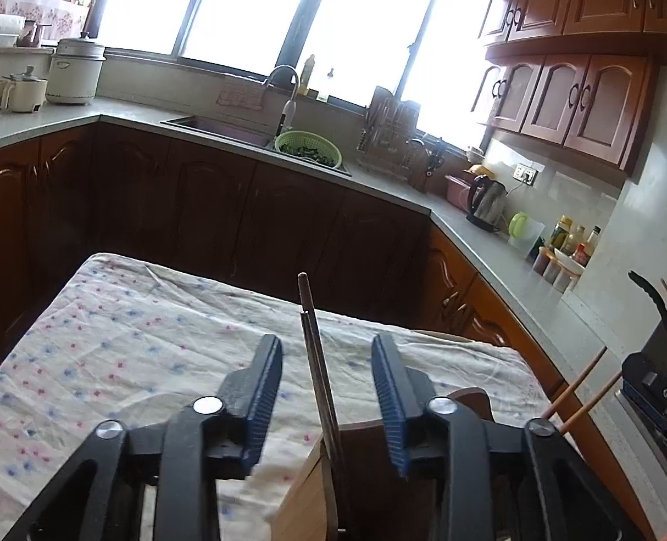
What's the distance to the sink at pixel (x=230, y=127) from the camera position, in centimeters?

~150.9 cm

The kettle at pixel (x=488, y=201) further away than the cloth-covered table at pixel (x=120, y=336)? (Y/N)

Y

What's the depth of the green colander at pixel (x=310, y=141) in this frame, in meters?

~1.480 m

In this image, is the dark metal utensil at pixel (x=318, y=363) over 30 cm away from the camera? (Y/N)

N

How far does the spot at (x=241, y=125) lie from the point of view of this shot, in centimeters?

~158.4 cm

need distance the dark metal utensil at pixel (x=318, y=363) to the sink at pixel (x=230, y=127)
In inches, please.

~64.6 in

